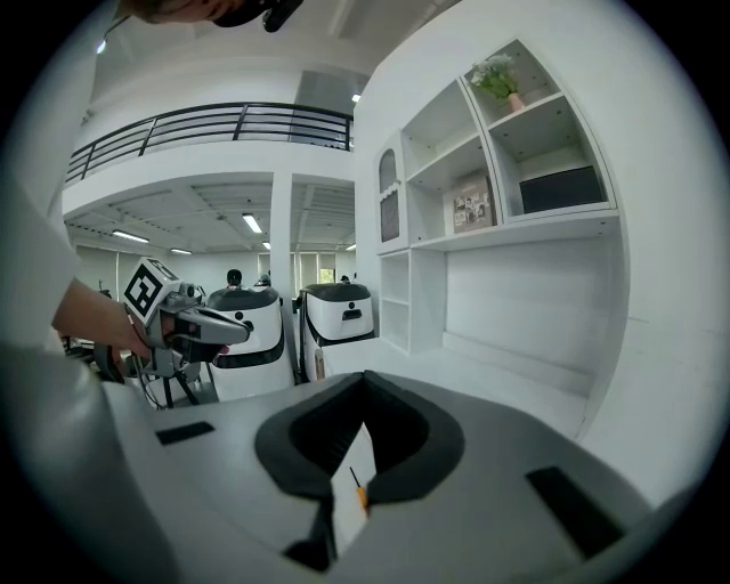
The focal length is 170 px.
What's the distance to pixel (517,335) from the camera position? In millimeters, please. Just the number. 514
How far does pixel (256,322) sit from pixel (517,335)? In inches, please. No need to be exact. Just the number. 54
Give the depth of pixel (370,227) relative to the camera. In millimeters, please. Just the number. 1618
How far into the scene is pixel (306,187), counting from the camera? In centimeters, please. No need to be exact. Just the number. 220
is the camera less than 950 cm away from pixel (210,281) Yep.
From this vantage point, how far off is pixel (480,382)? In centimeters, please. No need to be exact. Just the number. 49
